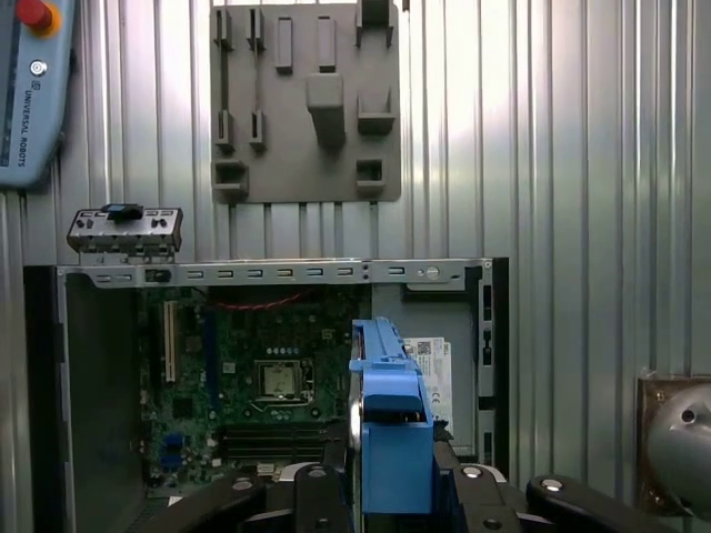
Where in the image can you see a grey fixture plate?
[306, 100]

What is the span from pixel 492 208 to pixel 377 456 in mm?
416

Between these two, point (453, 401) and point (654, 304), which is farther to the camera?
point (654, 304)

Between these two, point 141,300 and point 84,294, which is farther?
point 141,300

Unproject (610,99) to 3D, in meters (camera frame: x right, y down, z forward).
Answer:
(0.289, -0.196, 0.492)

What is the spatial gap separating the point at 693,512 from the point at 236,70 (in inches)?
26.94

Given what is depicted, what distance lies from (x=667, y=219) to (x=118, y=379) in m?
0.615

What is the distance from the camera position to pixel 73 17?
0.485 metres

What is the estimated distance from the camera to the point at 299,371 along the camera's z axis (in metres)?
0.475

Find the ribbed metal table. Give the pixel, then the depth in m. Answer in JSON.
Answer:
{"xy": [578, 133], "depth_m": 0.493}

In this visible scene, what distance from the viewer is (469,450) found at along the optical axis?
340mm

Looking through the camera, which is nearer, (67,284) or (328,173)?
(67,284)

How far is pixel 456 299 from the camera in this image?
336 mm

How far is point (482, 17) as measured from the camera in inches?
19.30

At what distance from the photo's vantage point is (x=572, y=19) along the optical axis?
49.0cm

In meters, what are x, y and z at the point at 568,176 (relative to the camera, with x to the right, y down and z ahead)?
(0.241, -0.109, 0.494)

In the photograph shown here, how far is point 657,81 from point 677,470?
42.5 cm

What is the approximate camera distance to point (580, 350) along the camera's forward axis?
498 mm

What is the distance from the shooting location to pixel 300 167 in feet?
1.596
